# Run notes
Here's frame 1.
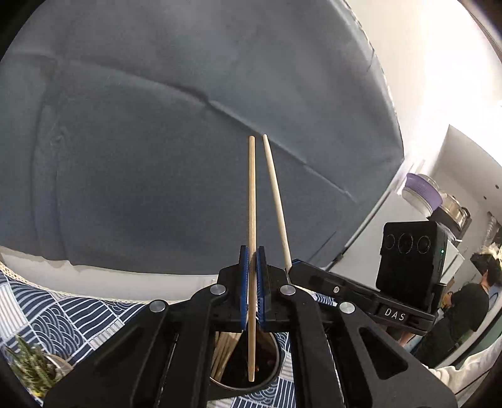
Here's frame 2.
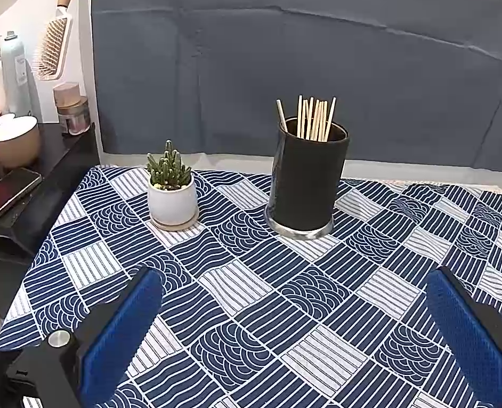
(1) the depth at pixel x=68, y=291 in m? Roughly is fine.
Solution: about 0.38 m
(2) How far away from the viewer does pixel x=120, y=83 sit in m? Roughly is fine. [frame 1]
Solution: about 0.13 m
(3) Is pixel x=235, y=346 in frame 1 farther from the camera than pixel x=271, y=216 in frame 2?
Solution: no
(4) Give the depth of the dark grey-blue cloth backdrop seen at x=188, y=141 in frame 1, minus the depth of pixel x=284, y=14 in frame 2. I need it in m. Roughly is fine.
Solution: -0.32 m
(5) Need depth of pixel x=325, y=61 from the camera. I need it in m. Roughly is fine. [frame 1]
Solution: about 0.22 m
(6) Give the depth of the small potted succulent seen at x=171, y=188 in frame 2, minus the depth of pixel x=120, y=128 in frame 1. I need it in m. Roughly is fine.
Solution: 0.32 m
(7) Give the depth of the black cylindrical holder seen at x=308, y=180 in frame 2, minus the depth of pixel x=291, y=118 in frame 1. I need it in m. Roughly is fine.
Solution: 0.20 m
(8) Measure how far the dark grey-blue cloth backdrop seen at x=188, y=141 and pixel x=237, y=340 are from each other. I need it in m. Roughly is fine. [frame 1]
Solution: about 0.24 m
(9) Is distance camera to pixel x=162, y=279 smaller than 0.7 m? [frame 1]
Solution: yes
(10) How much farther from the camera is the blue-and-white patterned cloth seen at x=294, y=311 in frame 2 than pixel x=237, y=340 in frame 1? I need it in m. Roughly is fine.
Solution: 0.22 m
